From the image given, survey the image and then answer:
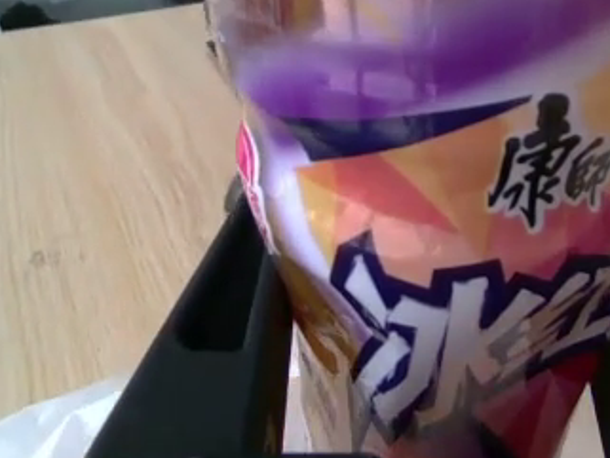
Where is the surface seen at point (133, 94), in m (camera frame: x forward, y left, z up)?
(0.524, 0.138, 0.111)

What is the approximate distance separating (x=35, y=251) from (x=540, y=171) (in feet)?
1.133

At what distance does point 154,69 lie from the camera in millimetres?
566

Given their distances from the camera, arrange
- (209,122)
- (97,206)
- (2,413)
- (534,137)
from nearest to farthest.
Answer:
(534,137) → (2,413) → (97,206) → (209,122)

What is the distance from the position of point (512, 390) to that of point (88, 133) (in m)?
0.441

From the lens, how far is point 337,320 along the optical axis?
83mm

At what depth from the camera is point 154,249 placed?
0.352 m

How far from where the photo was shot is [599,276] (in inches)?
2.89

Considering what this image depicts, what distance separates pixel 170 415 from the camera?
7.5cm

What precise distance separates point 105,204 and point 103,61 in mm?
248

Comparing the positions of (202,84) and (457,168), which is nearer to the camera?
(457,168)

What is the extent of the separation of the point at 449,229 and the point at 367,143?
1.3 cm

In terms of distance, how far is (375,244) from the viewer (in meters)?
0.071

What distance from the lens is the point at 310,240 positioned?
3.01 inches

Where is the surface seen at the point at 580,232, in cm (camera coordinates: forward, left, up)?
(6.8, -3.1, -0.1)

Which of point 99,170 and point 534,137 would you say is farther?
point 99,170

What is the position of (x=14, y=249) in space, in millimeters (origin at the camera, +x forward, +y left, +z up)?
(366, 158, -11)

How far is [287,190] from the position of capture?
0.074 metres

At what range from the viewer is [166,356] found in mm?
83

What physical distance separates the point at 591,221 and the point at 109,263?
0.311 metres

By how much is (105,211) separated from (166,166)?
0.177 ft

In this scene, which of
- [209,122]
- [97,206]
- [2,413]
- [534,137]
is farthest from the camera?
[209,122]

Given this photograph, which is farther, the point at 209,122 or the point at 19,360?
the point at 209,122
